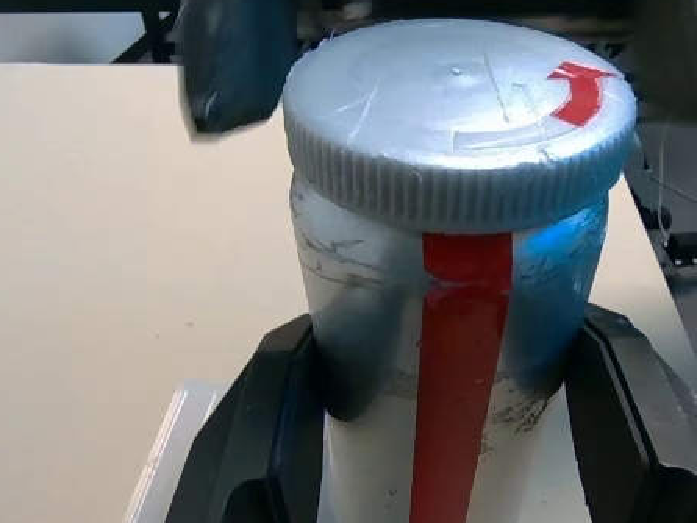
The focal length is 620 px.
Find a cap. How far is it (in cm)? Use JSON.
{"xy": [430, 124], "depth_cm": 8.1}
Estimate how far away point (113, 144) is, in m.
0.489
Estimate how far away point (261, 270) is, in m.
0.370
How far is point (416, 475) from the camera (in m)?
0.116
